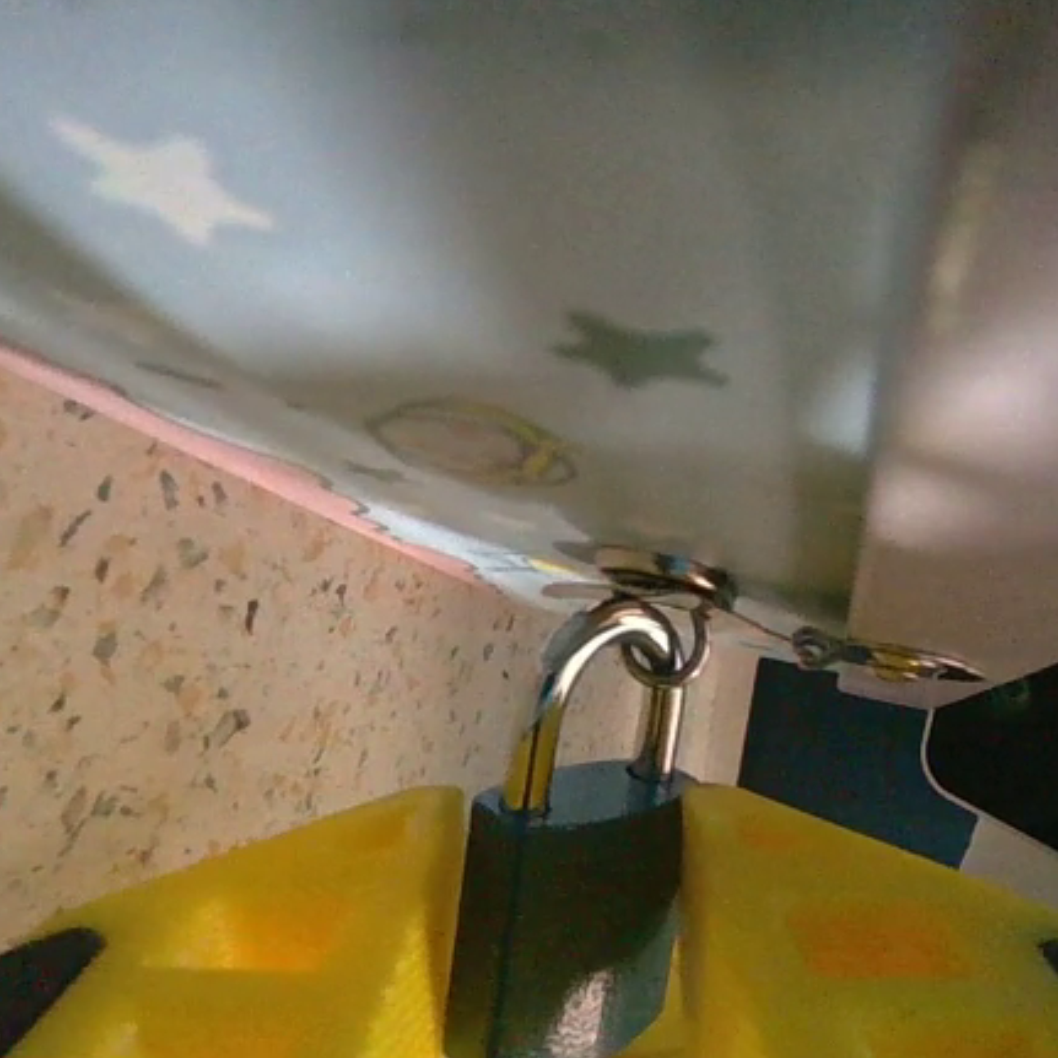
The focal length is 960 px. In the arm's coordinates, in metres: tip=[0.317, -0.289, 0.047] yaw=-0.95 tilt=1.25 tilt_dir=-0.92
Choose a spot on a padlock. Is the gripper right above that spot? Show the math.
Padlock: pixel (565, 929)
Spot straight below the gripper: (565, 835)
Error right in the image: about -0.009 m
Error up in the image: about -0.001 m
Image right, in the arm's axes = (cos(yaw), sin(yaw)) = (cos(-0.95), sin(-0.95)) = (0.582, -0.813)
Image up, in the arm's axes = (-sin(yaw), cos(yaw)) = (0.813, 0.582)
Move = error right * image right + error up * image up = -0.009 * (0.582, -0.813) + (-0.001) * (0.813, 0.582) = (-0.006, 0.007) m
Target = tip + move = (0.317, -0.289) + (-0.006, 0.007) = (0.311, -0.282) m
Distance to move = sqrt((-0.006)^2 + 0.007^2) = 0.009 m
Lined up (within 0.02 m)? 0.009 < 0.02, so yes
